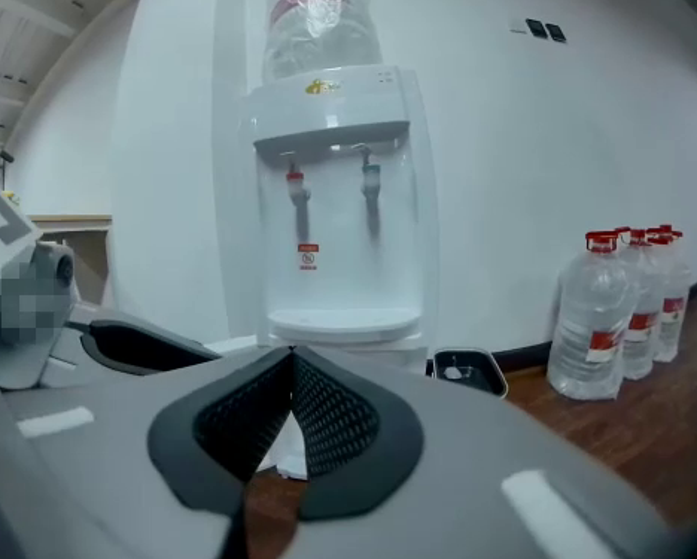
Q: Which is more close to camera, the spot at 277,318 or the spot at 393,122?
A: The spot at 393,122
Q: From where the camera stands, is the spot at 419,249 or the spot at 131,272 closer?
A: The spot at 419,249
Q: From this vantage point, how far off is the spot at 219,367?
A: 7.8 cm
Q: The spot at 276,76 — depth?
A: 30.4 cm
